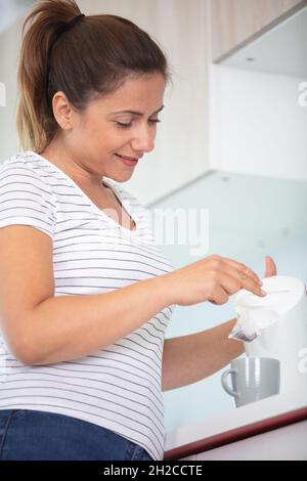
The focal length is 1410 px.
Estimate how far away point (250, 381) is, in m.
2.29
